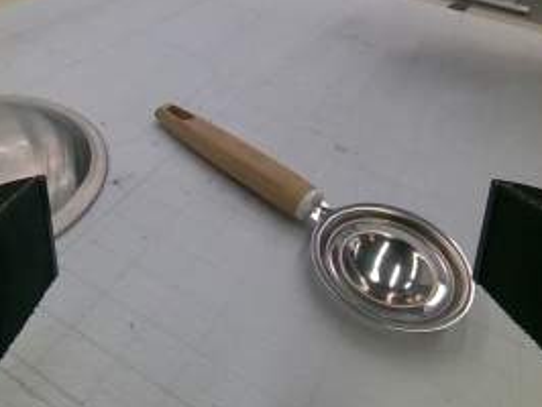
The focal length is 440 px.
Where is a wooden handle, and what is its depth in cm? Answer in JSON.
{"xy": [263, 176], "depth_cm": 23.7}
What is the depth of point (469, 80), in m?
0.40
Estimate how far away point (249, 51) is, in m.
0.40
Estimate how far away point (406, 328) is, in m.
0.18
